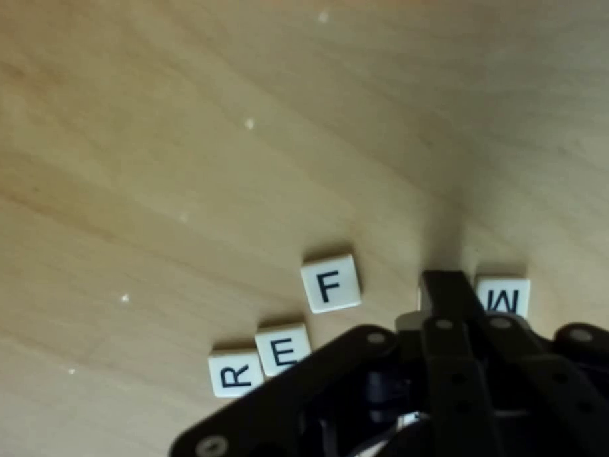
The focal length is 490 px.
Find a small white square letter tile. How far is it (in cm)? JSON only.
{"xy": [232, 364], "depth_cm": 18.3}
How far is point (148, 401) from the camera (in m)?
0.19
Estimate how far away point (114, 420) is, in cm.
19.6
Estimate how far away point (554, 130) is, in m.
0.16
